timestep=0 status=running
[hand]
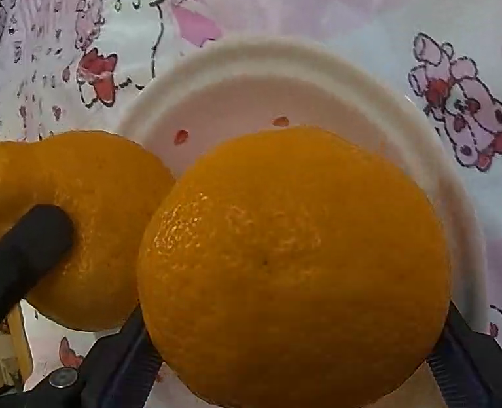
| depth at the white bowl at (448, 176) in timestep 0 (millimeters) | 101 |
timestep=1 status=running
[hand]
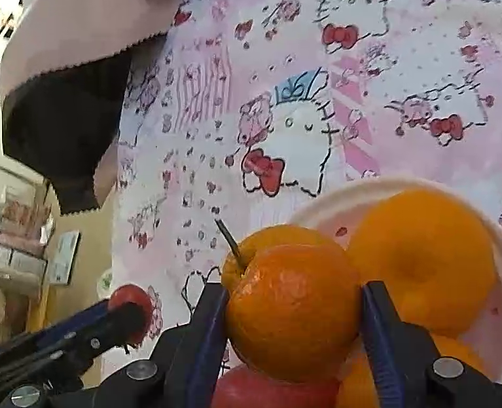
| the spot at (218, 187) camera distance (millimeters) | 385 |
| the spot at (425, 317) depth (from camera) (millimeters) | 167 |
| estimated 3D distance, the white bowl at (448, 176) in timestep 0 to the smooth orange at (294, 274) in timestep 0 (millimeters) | 57 |
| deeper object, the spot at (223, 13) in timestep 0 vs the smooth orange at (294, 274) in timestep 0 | spot at (223, 13) in timestep 0 |
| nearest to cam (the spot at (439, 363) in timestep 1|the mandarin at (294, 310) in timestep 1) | spot at (439, 363) in timestep 1 |
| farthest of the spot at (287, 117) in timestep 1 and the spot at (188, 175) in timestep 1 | spot at (188, 175) in timestep 1 |
